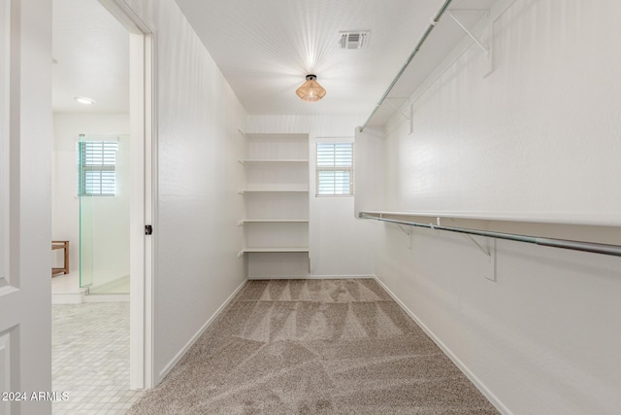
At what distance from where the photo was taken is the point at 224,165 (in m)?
3.12

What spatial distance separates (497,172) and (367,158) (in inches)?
85.8

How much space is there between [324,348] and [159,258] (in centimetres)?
138

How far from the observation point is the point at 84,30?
227cm

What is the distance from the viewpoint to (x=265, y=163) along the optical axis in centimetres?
433

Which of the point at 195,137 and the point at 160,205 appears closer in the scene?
the point at 160,205

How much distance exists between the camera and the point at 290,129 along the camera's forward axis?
14.2 feet

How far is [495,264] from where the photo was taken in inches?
59.8

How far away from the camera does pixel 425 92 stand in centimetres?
241

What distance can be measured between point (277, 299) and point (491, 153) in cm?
270

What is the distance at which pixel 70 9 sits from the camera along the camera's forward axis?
203 centimetres

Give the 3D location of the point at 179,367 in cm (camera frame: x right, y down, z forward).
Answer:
(-90, 110, 190)

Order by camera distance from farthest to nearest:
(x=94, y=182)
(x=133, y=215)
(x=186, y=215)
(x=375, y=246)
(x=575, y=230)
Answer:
(x=375, y=246), (x=94, y=182), (x=186, y=215), (x=133, y=215), (x=575, y=230)

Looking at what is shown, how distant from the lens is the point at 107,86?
3268 mm

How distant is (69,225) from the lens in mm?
4199

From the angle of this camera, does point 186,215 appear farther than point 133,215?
Yes

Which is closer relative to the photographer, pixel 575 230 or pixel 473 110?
pixel 575 230

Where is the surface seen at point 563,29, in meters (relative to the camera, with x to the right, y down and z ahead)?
(1.01, -0.71, 1.11)

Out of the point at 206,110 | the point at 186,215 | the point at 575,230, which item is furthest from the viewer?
the point at 206,110

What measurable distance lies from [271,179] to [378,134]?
1.77 meters

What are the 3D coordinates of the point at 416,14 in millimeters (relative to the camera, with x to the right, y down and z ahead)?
(800, -1453, 2084)

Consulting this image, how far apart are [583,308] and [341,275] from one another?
3426 mm

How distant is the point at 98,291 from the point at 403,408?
3.59m
